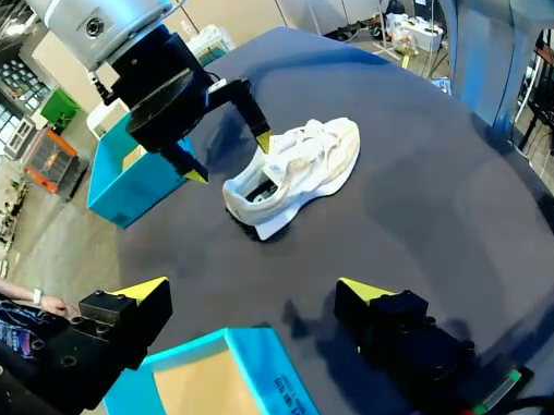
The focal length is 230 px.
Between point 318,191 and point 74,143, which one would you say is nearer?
point 318,191

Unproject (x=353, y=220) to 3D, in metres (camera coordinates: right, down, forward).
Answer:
(0.131, 0.023, 0.379)

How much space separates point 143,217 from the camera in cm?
55.6

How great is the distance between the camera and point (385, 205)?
14.59 inches

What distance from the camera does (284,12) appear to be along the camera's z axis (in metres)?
1.666

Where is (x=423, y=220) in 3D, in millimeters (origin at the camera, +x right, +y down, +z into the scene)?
(249, 25, 334)

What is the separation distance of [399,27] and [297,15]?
3.533 ft

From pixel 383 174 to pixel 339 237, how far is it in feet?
0.481

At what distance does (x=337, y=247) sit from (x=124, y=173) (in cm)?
47.7

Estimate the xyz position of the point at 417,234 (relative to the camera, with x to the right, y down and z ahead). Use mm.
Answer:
(232, 47, 328)

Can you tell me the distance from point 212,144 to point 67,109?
6.647 metres

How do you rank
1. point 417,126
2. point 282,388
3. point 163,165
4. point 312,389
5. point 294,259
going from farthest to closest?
point 163,165, point 417,126, point 294,259, point 312,389, point 282,388

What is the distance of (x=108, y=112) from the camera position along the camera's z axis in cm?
165.4

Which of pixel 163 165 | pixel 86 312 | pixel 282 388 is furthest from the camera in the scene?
pixel 163 165

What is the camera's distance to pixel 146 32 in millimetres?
118

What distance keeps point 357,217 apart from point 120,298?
367mm

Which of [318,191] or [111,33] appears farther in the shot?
[318,191]

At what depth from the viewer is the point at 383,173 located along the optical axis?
39.6 cm

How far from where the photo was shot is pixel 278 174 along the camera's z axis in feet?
1.155

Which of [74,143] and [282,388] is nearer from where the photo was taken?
[282,388]

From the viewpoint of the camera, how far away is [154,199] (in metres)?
0.549

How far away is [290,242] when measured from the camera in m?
0.398

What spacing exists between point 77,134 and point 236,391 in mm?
6090
